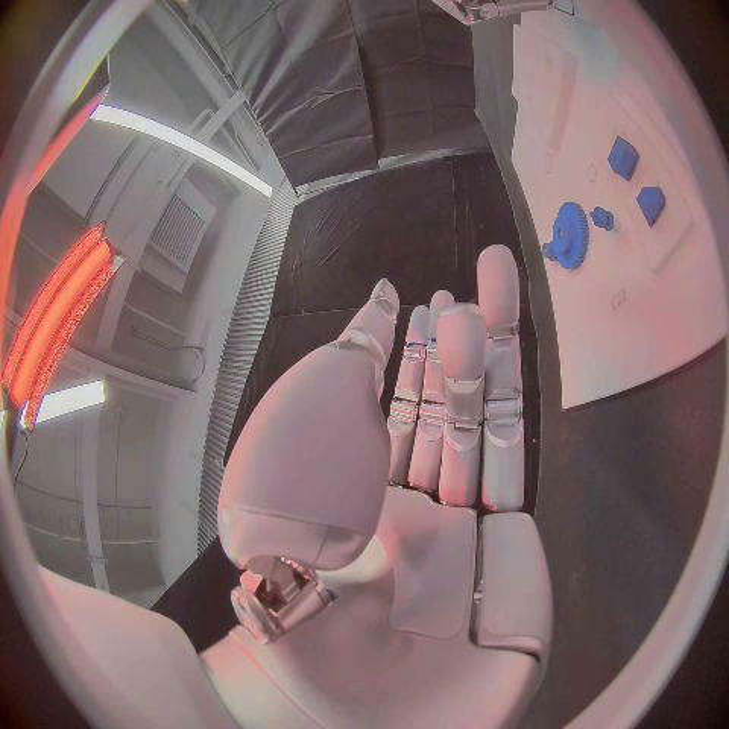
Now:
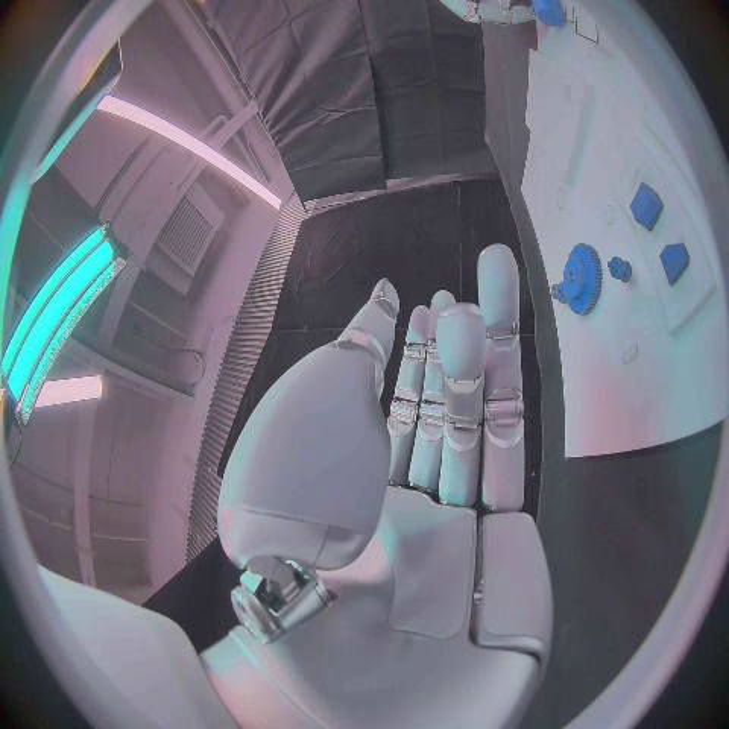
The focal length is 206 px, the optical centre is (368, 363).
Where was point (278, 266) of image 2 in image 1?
[273, 254]
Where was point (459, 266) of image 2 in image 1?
[454, 240]
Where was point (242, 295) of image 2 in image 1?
[238, 286]
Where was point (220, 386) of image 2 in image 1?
[222, 378]
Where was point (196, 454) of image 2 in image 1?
[201, 449]
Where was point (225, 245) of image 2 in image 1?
[218, 238]
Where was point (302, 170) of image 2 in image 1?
[293, 155]
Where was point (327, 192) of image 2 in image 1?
[318, 175]
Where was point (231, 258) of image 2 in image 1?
[225, 251]
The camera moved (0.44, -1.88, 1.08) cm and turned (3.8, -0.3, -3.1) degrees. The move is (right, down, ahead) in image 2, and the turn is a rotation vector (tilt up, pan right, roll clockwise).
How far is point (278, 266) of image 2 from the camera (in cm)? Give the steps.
Match in image 1: (273, 254)
Lens distortion: too large to triangulate
Depth ≈ 132.4 cm
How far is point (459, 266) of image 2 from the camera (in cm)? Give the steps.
Match in image 1: (454, 240)
Lens distortion: too large to triangulate
Depth ≈ 78.0 cm
